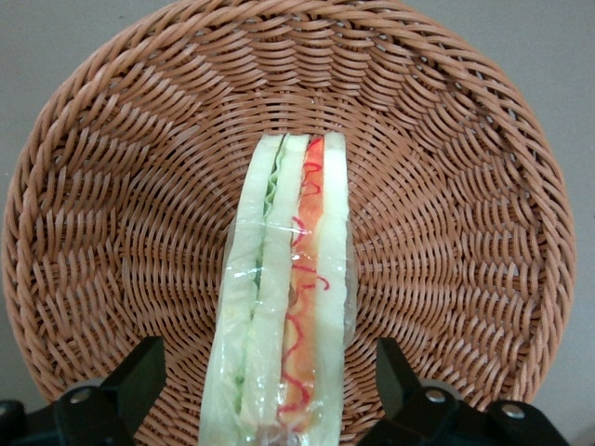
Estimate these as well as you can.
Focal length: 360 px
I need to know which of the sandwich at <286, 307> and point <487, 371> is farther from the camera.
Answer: point <487, 371>
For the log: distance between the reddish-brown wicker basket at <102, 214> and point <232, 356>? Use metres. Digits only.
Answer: 0.136
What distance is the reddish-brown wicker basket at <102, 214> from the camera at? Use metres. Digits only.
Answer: 0.212
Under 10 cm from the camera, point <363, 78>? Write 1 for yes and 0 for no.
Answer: 0
